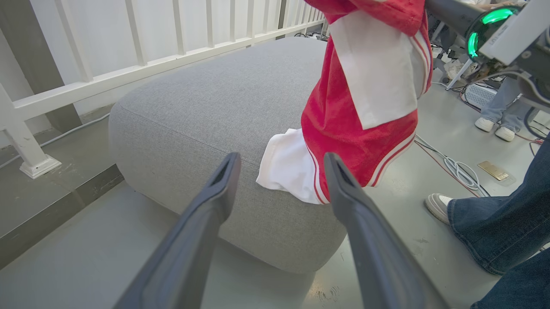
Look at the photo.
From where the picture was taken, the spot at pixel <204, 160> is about 36 cm away.
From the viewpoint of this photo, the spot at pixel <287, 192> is 33 cm away.
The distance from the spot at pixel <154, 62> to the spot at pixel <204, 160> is 65 cm.
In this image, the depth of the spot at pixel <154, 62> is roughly 79 cm.
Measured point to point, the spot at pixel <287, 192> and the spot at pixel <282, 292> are 31 cm apart.
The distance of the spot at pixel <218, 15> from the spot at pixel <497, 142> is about 183 cm.
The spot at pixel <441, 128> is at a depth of 131 cm.
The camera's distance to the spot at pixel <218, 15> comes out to 107 cm.
